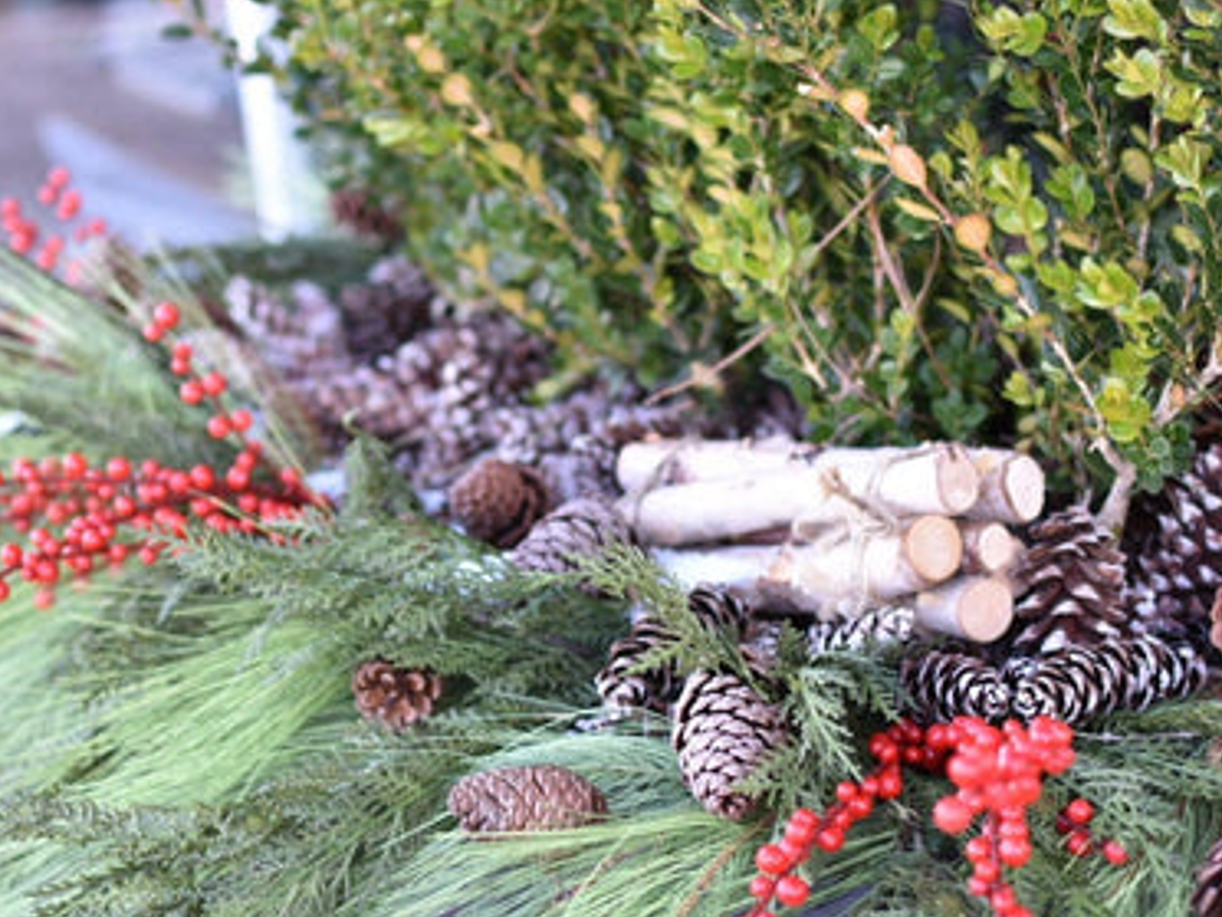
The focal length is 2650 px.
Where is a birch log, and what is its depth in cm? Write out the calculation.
Pixel: (786, 481)
Opposite edges: (619, 484), (980, 478)
Span in pixels = √((980 − 619)² + (484 − 478)²) = 361 px
True span ≈ 15.1 cm
Depth = focal length × true span ÷ span in pixels = 2650 × 15.1 ÷ 361 = 110.8 cm
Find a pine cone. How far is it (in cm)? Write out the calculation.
Pixel: (1052, 681)
Opposite edges: (901, 691), (1207, 672)
Span in pixels = √((1207 − 901)² + (691 − 672)²) = 307 px
True span ≈ 11.6 cm
Depth = focal length × true span ÷ span in pixels = 2650 × 11.6 ÷ 307 = 100.1 cm
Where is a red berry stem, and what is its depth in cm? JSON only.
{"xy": [987, 849], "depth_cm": 90.3}
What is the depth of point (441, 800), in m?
1.03
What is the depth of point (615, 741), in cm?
102.2
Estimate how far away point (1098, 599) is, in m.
1.03
